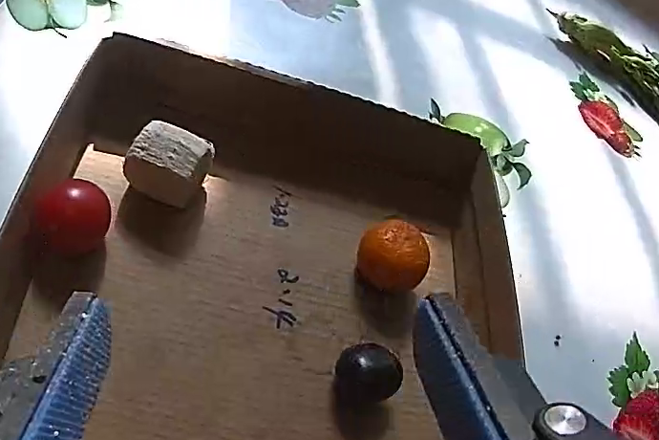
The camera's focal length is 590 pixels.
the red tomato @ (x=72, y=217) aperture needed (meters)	0.031
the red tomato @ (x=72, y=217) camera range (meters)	0.215
